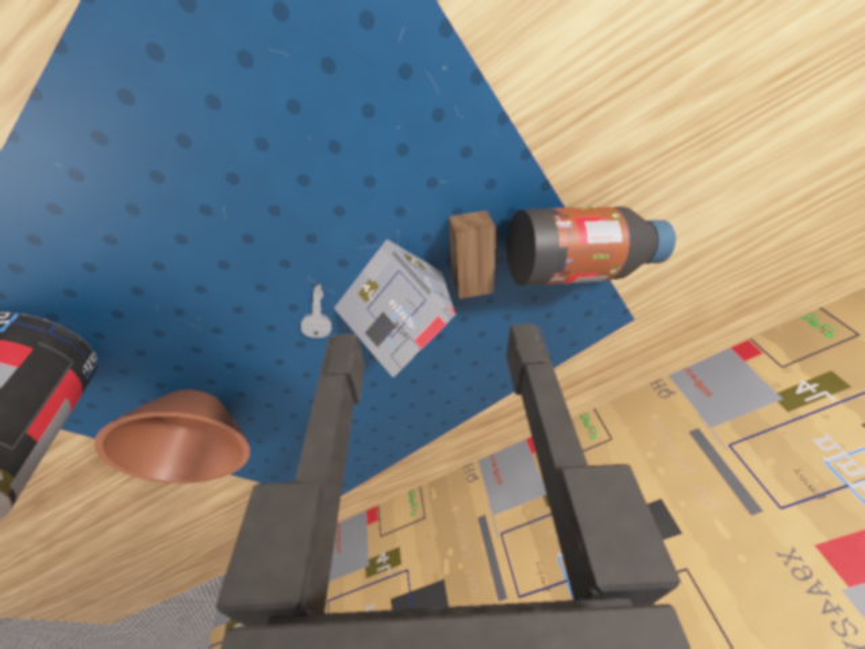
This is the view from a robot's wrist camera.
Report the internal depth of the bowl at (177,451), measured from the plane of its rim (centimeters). 3.7
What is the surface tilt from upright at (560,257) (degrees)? 74
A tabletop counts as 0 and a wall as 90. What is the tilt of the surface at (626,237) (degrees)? 41
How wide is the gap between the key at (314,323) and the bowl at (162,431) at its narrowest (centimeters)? 9.0
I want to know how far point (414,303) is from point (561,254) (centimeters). 9.8
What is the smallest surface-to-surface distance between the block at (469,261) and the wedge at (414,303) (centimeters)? 0.8
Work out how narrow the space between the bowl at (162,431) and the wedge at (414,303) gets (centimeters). 12.2
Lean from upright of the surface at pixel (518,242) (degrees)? 0
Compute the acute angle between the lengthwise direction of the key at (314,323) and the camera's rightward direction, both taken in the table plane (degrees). 76
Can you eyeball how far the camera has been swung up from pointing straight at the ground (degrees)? 44
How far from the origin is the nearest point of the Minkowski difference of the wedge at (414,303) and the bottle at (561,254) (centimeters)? 4.6
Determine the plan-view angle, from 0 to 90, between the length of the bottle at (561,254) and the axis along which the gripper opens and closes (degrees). 5
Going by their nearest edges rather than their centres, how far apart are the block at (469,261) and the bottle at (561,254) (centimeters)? 1.3
